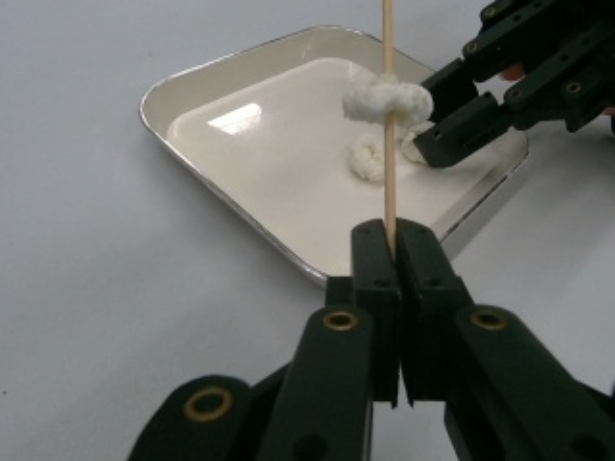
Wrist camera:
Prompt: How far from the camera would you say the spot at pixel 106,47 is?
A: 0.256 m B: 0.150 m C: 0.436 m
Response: A

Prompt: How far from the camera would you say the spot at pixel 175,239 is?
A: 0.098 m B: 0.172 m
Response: B

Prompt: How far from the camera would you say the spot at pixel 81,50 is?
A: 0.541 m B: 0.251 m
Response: B

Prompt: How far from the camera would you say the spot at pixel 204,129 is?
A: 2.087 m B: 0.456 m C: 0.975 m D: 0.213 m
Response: D

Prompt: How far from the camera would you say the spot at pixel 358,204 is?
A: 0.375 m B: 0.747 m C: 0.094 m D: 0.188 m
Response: D

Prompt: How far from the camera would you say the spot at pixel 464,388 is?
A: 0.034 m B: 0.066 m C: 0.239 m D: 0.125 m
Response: B

